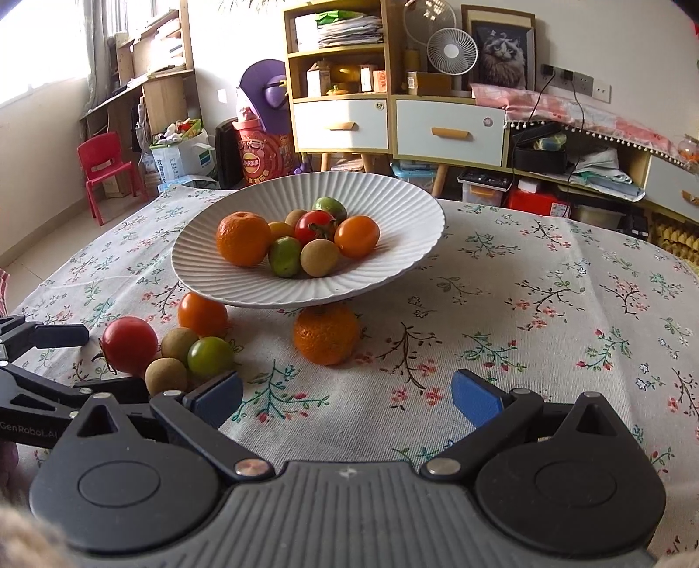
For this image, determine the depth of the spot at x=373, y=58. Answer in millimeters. It's about 976mm away.
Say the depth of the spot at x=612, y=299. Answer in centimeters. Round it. I'd say 19cm.
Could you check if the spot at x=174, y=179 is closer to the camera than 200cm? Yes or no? yes
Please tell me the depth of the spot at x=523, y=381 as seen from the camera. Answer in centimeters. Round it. That's 15cm.
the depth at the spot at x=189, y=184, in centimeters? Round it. Somewhere near 131cm.
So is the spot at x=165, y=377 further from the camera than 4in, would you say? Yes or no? yes
